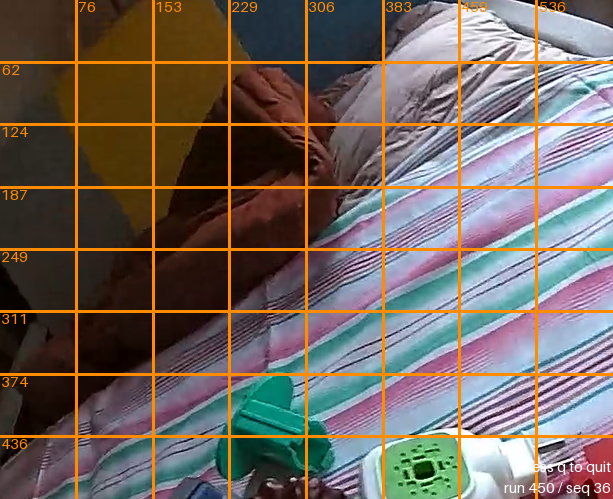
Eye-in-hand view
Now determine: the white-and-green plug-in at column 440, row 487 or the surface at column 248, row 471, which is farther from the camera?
The surface at column 248, row 471.
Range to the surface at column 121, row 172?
98.6 centimeters.
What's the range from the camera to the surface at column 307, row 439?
27.2 centimeters.
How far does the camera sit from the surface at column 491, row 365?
25.7 centimeters.
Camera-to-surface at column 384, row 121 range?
60.1 centimeters.
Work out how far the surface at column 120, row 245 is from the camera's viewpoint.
104.2 centimeters.
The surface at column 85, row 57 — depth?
93.6 centimeters.
